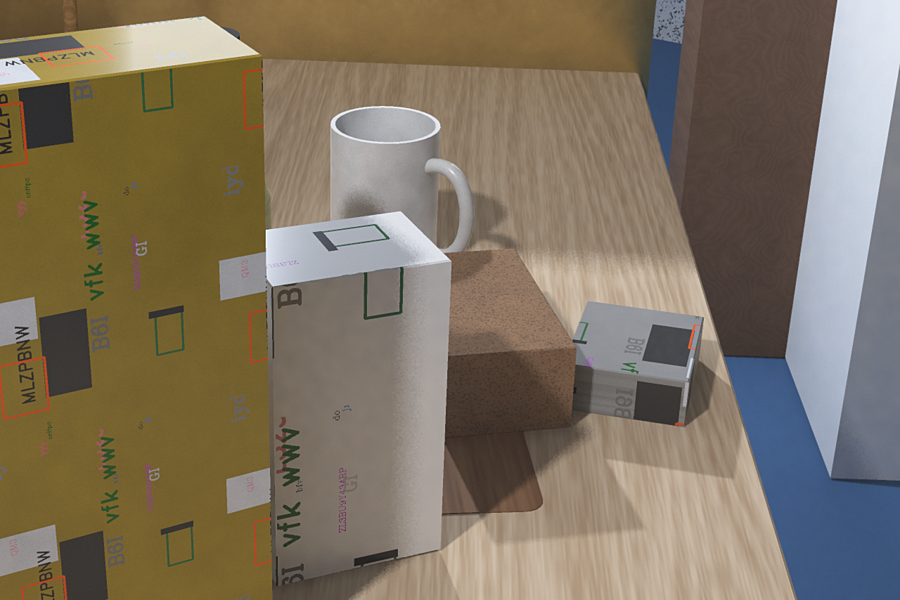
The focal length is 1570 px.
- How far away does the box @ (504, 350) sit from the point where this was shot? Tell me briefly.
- Somewhere near 90.0 cm.
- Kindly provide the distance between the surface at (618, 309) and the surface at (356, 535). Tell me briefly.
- Looks like 28.9 cm.
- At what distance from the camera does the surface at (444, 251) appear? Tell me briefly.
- 107.3 cm or so.
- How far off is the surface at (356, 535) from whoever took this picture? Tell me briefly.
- Depth: 78.8 cm.
